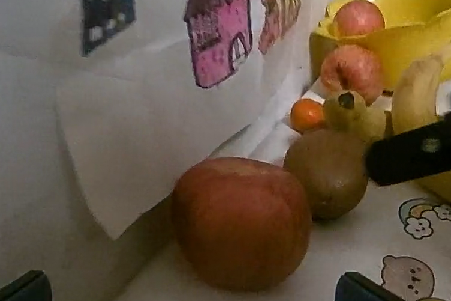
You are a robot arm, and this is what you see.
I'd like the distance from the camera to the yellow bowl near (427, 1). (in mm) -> 503 millimetres.
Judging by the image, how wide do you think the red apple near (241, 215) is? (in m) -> 0.065 metres.
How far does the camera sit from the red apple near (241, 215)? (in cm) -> 19.2 centimetres.
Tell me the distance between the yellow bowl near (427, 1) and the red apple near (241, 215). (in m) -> 0.490 metres.
